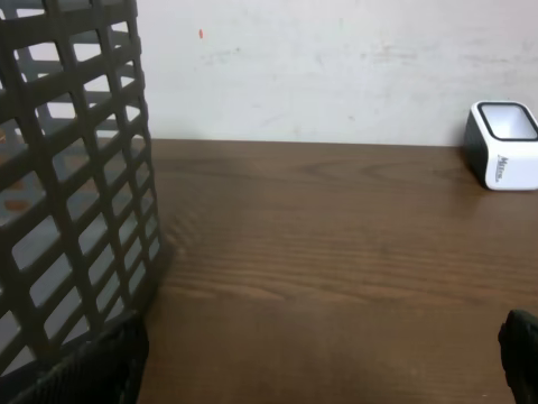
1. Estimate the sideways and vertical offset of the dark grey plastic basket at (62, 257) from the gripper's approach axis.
14.0 cm to the left and 4.0 cm down
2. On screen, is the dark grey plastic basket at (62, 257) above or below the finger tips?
above
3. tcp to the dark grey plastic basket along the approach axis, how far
9.0 cm
